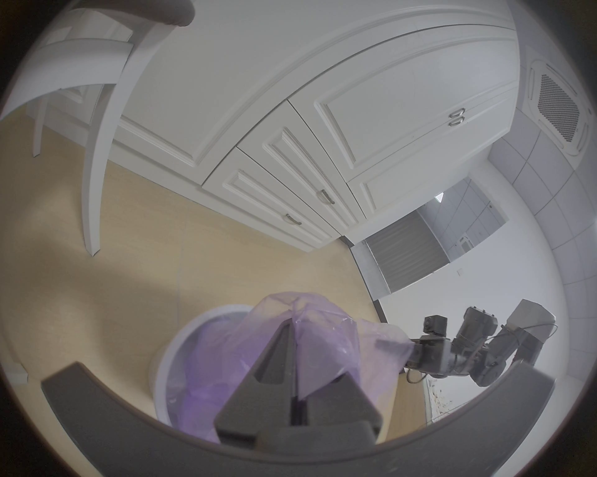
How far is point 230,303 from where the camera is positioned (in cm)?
44.4

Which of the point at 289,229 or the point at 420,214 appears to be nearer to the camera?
the point at 289,229

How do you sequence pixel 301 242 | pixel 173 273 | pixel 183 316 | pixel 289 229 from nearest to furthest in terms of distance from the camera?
pixel 183 316, pixel 173 273, pixel 289 229, pixel 301 242

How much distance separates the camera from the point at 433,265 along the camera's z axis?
17.066ft

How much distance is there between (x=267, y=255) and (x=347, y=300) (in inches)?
36.08

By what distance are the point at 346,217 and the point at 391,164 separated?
342 millimetres

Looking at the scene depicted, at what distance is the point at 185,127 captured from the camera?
0.980ft

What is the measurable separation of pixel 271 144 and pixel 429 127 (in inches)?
24.32

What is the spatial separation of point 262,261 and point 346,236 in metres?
1.821

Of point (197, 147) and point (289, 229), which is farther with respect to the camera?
point (289, 229)

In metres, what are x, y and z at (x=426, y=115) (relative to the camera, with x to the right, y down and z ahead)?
(0.474, -0.455, 0.399)

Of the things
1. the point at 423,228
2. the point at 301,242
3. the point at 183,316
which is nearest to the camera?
the point at 183,316

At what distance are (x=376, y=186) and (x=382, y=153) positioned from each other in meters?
0.181

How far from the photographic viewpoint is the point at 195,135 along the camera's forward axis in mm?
325

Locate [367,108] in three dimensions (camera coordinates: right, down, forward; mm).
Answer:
(203, -387, 372)

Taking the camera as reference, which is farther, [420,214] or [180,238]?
[420,214]

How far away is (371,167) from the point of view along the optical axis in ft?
1.910

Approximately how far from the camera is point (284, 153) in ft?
1.475

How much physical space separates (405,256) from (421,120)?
7064 mm

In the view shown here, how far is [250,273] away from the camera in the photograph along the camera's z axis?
580 millimetres

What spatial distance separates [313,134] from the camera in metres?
0.421

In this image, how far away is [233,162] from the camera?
0.428m

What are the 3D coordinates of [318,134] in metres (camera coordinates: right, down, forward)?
(0.061, -0.310, 0.423)
